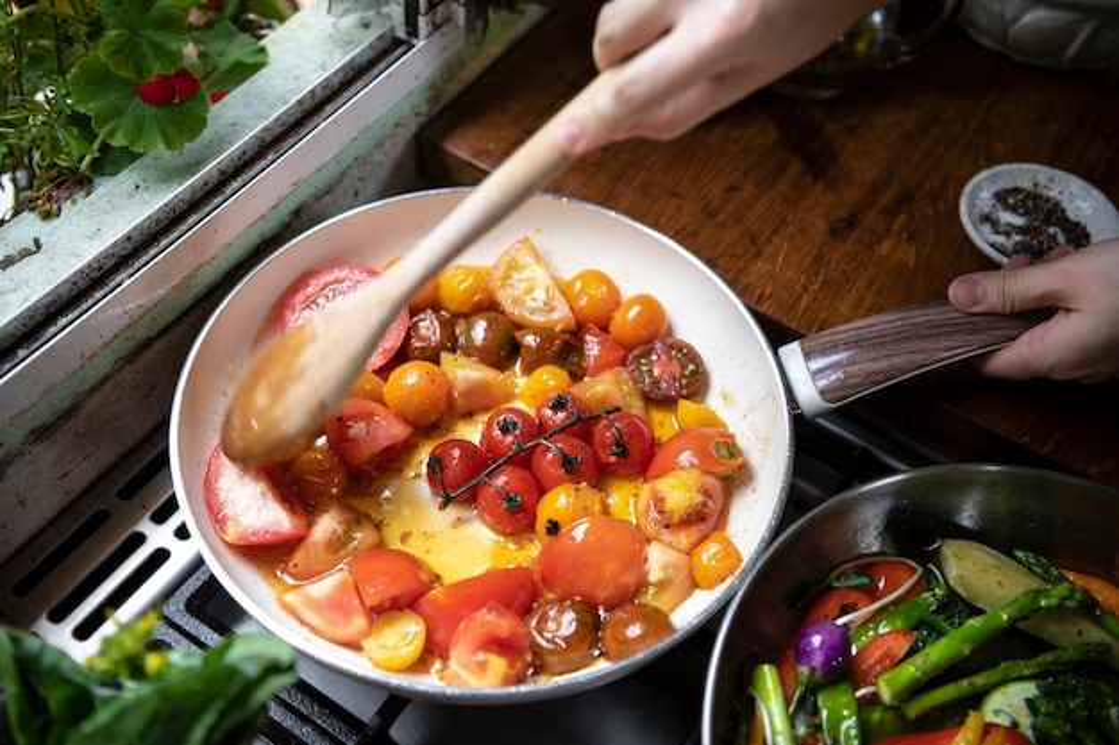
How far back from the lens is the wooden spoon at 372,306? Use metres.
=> Roughly 0.654 m.
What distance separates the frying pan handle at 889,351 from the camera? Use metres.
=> Somewhere near 0.720 m.
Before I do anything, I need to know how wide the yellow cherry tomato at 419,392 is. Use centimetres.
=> I'd say 2.9 cm.
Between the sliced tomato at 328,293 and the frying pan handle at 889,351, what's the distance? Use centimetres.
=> approx 27.2 cm
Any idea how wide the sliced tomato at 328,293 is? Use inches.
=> 2.4 in wide.
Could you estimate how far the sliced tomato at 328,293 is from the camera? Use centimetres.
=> I'd say 77.9 cm.
